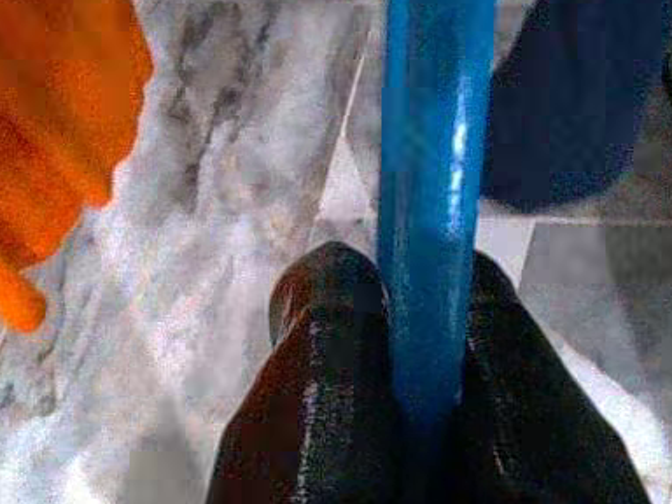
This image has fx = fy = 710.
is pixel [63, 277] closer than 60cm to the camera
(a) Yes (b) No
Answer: b
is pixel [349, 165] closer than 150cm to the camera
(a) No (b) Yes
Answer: b
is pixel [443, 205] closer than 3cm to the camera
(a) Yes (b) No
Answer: b
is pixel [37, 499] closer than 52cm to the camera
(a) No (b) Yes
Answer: a
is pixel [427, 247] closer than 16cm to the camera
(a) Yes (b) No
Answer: a
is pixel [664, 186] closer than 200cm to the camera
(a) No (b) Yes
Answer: b
